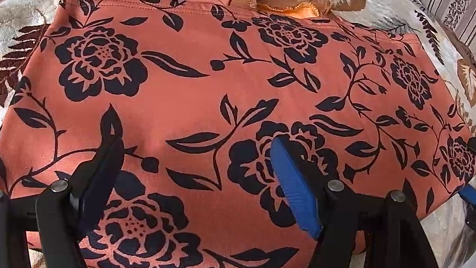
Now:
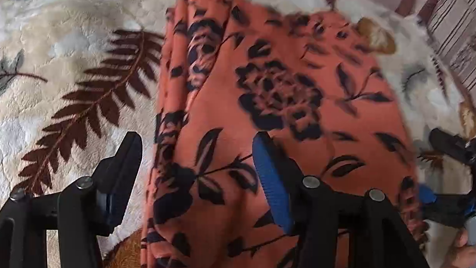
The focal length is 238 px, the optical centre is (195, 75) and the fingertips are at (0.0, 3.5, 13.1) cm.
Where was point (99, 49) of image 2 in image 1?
[4, 46]
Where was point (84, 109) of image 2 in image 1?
out of view
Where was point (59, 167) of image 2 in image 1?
out of view
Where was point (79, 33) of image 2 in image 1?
out of view
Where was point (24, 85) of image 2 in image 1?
out of view
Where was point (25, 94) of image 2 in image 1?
out of view
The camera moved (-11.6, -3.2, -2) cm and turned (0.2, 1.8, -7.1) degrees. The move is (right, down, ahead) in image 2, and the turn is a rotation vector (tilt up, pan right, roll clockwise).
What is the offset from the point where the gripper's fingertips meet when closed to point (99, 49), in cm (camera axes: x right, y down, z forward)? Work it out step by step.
In image 1: (4, 46)
Lens distortion: too large to triangulate
Depth by eye ~ 20.6 cm
Right of the camera ~ -8.9 cm
Down from the camera ~ -2.4 cm
Offset = (right, down, depth) - fingertips = (-8.9, -2.4, 20.6) - (0.0, 3.5, 13.1) = (-8.9, -5.9, 7.5) cm
Is that point where the fingertips would close? no
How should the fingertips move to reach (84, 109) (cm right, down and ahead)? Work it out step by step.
In image 1: out of view, so can't triangulate
Depth by eye ~ 16.8 cm
Right of the camera ~ -8.6 cm
Down from the camera ~ 2.6 cm
Offset = (right, down, depth) - fingertips = (-8.6, 2.6, 16.8) - (0.0, 3.5, 13.1) = (-8.6, -0.9, 3.7) cm
Is that point where the fingertips would close? no
